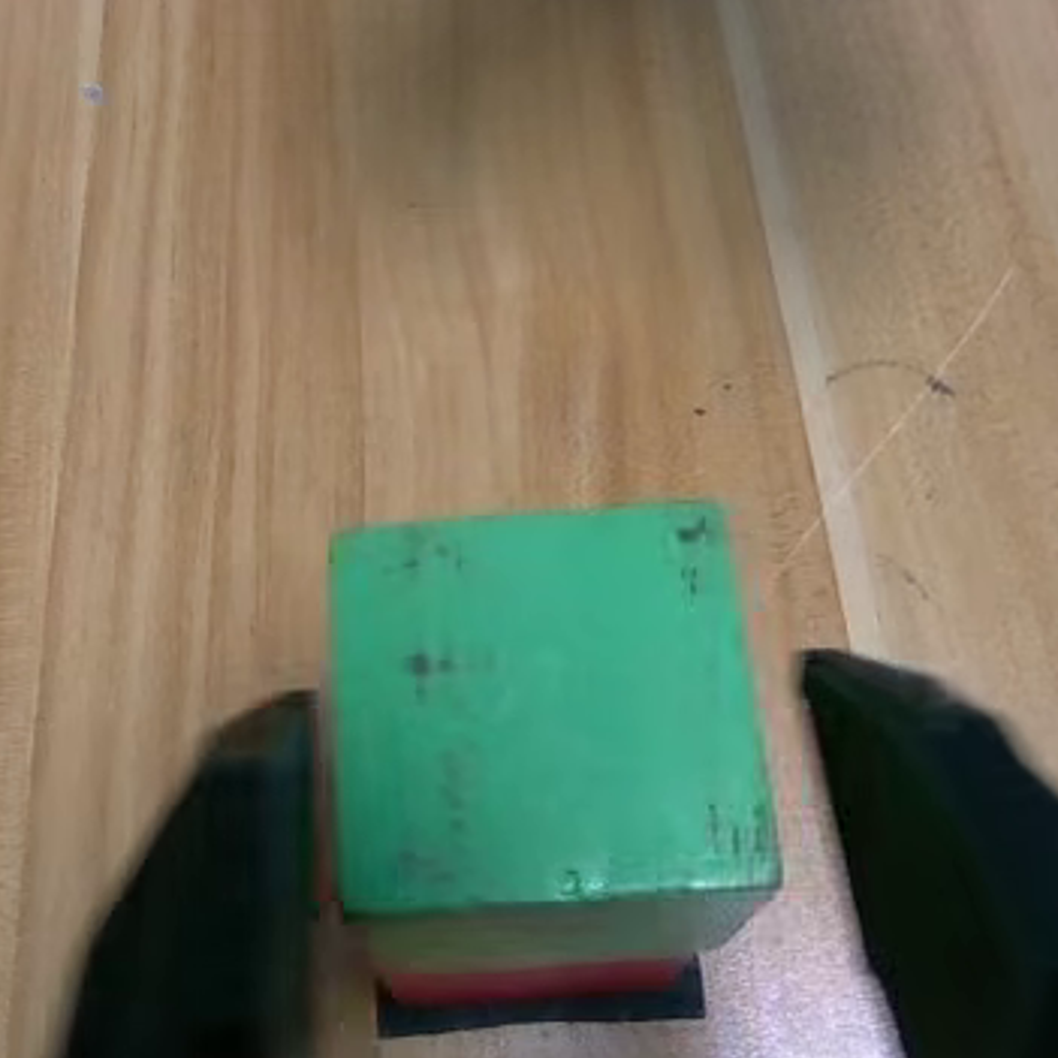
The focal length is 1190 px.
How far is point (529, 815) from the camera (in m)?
0.116
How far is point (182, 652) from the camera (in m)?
0.211
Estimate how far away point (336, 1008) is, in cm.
18.4
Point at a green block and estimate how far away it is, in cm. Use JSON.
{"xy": [544, 709], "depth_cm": 12.0}
